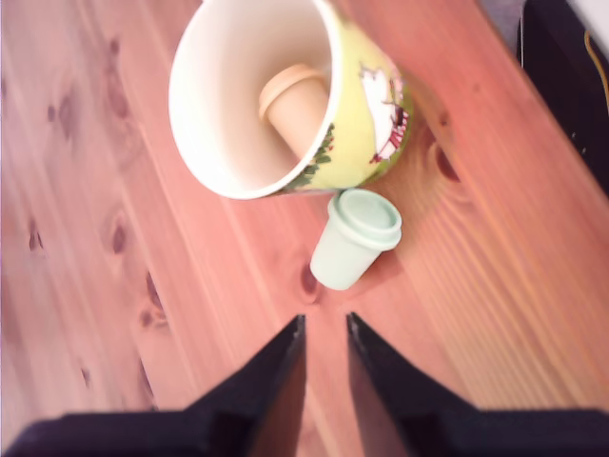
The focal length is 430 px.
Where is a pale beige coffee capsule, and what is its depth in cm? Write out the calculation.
Pixel: (292, 100)
Edges: (276, 128), (323, 83)
Apparent size = √((323 − 276)² + (128 − 83)²) = 65 px
Real size ≈ 3.1 cm
Depth = focal length × real size ÷ apparent size = 430 × 3.1 ÷ 65 = 20.5 cm
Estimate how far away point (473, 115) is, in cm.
19.1
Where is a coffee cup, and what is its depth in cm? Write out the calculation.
Pixel: (238, 43)
Edges: (169, 99), (411, 99)
Apparent size = 411 − 169 = 242 px
Real size ≈ 10.8 cm
Depth = focal length × real size ÷ apparent size = 430 × 10.8 ÷ 242 = 19.2 cm
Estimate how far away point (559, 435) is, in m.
0.054
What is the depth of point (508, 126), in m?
0.184
